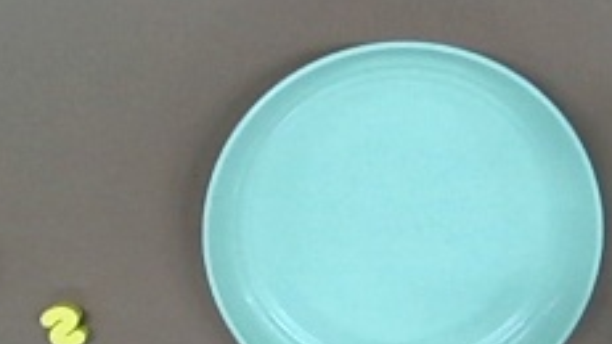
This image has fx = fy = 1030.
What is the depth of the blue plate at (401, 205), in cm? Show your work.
Physical size ≈ 19.7 cm
Opposite edges: (205, 231), (602, 231)
Size in pixels = 602 - 205 = 397 px
Depth = focal length · physical size / size in pixels = 1030 · 19.7 / 397 = 51.1 cm
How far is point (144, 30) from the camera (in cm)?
49.9
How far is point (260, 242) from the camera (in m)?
0.529
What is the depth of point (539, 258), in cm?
53.1
